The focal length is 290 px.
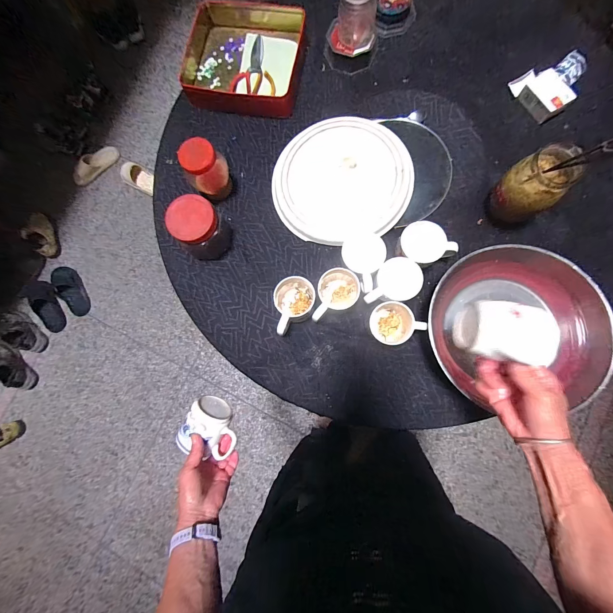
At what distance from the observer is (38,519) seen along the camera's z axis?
1.169 meters

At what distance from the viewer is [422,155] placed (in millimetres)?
654

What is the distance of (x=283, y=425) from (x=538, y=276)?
101.5 cm

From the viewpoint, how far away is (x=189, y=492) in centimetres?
44.8

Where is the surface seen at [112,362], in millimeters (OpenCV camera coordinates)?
(-862, 247, 1273)

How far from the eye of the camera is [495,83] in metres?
0.661

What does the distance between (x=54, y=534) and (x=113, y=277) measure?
1.070 metres

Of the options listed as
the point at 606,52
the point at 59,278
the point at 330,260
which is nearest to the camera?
the point at 330,260

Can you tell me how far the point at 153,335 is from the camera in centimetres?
129.0

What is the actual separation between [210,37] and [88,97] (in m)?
1.092

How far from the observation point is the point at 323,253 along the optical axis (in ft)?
2.105

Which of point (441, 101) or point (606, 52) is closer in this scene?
point (441, 101)

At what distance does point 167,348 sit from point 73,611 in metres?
1.048

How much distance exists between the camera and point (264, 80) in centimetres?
69.9

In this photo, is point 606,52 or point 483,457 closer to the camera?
point 483,457

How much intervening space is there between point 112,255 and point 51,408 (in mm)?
721

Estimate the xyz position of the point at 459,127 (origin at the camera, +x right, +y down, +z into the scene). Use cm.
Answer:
(34.3, -40.0, 64.2)

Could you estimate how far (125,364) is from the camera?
4.196 ft

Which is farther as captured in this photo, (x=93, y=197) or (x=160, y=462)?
(x=93, y=197)

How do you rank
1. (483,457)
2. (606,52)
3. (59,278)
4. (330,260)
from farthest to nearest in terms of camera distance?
(606,52)
(59,278)
(483,457)
(330,260)

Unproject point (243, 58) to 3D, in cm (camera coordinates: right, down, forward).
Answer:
(-15.4, -61.1, 70.7)

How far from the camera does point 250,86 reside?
0.693 metres

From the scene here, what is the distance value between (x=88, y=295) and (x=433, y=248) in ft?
4.782
